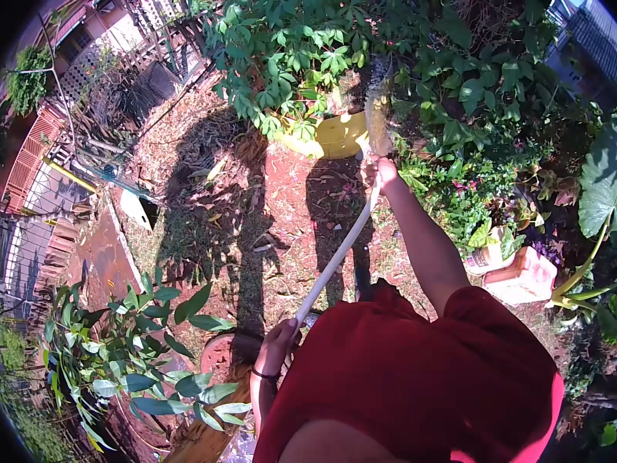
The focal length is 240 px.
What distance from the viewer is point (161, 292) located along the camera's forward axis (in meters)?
0.66

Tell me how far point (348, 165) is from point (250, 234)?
0.86m

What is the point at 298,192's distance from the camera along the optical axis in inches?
65.43

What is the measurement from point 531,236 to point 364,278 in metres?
1.32

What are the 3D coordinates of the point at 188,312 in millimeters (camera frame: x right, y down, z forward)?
(-450, 294, 763)

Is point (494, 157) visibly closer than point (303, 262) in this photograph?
Yes

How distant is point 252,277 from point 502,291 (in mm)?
1827

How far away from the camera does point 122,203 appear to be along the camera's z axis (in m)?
1.53

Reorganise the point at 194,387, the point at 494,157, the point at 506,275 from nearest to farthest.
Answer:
the point at 194,387 < the point at 494,157 < the point at 506,275

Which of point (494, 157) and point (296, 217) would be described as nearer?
point (494, 157)

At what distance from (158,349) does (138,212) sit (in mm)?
1319

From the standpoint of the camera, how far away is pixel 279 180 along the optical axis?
5.639 feet

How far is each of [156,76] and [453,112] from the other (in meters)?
2.46

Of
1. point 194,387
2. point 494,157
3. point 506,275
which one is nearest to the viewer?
point 194,387

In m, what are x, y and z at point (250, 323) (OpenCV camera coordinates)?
(-0.407, 0.634, 1.521)

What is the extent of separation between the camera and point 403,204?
0.47m

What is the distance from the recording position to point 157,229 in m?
1.72

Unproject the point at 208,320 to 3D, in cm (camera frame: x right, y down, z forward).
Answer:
(-36.8, 31.7, 76.5)

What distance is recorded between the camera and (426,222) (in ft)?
1.40

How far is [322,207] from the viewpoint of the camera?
1625 millimetres

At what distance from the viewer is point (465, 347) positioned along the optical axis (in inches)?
6.91

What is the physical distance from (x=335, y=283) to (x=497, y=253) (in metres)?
1.08
